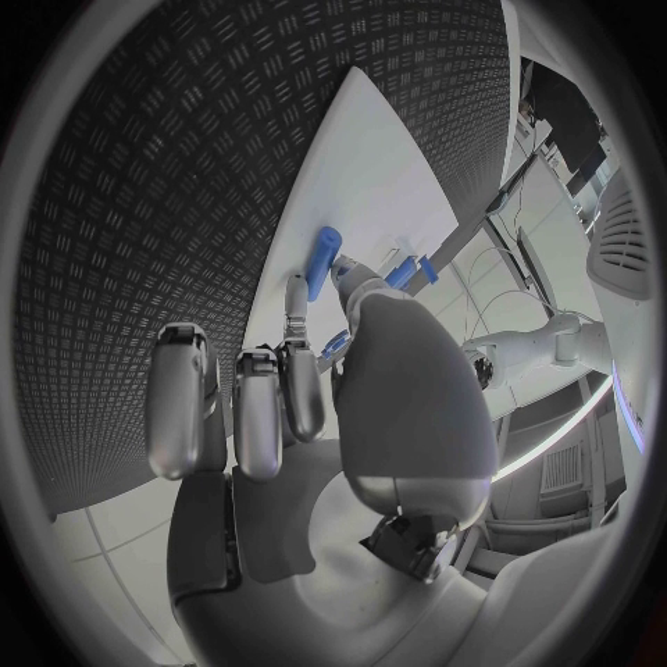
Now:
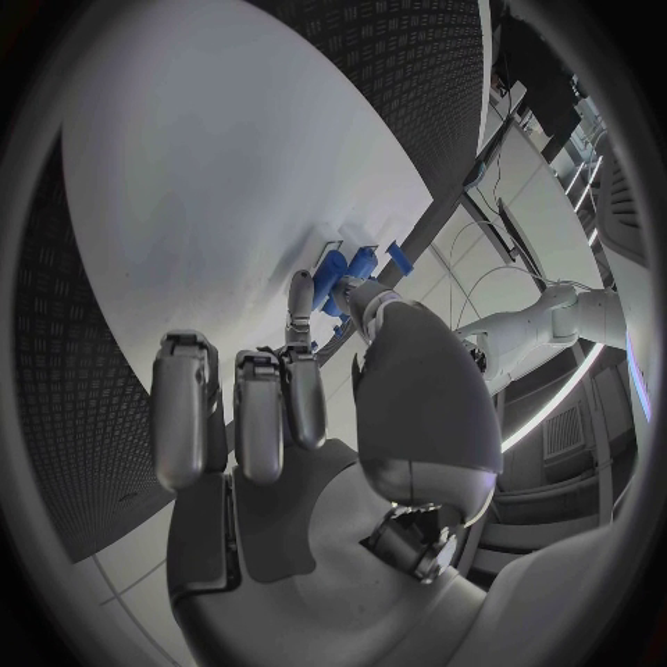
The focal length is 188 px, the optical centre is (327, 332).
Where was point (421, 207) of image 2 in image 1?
[447, 229]
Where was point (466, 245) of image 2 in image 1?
[484, 267]
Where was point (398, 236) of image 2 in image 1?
[427, 251]
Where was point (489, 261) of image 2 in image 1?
[504, 285]
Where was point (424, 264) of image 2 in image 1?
[444, 280]
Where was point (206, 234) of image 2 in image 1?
[341, 226]
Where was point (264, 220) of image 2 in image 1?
[366, 227]
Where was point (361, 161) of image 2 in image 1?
[419, 200]
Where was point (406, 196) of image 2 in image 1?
[439, 222]
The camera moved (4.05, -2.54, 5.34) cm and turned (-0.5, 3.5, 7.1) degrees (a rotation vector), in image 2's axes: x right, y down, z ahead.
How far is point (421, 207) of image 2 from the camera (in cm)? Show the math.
Match in image 1: (447, 229)
Lens distortion: too large to triangulate
Depth by eye ≈ 24.3 cm
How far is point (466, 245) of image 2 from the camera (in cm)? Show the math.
Match in image 1: (484, 267)
Lens distortion: too large to triangulate
Depth by eye ≈ 111.3 cm
